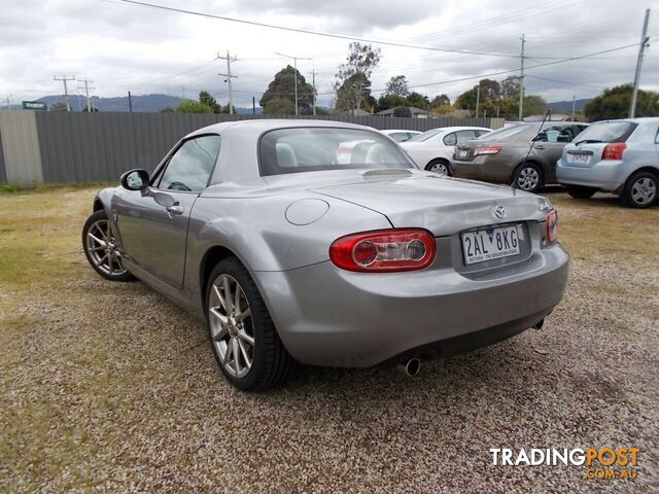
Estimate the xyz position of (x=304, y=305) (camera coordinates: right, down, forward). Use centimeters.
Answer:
(-11, 24, 208)

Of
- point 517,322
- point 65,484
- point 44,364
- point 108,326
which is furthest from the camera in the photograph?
point 108,326

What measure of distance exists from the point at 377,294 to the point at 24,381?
80.2 inches

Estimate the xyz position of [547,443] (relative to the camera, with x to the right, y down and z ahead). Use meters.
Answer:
(0.94, 0.85, 2.14)

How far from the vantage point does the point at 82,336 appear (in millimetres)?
3254

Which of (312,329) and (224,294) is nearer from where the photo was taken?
(312,329)

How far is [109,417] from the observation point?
233 centimetres

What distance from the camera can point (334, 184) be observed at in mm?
2535

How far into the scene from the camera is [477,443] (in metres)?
2.14

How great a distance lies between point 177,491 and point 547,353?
2.21 m

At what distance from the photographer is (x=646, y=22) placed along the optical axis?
97.8ft

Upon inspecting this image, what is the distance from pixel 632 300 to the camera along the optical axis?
3.91 meters

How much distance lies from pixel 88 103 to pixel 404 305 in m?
65.2

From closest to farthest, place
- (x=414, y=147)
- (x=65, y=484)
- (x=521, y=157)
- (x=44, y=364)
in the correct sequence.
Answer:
(x=65, y=484)
(x=44, y=364)
(x=521, y=157)
(x=414, y=147)

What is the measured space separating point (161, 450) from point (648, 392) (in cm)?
239

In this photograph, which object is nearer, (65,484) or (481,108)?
(65,484)

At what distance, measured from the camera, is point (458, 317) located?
6.68ft

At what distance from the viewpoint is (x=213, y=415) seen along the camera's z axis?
7.72 ft

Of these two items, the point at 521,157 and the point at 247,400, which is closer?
the point at 247,400

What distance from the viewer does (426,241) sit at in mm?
2033

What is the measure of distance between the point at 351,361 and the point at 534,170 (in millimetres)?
8330

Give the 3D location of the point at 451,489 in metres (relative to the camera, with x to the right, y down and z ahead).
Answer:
(0.46, 0.92, 1.88)

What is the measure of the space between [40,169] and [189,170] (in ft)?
38.0
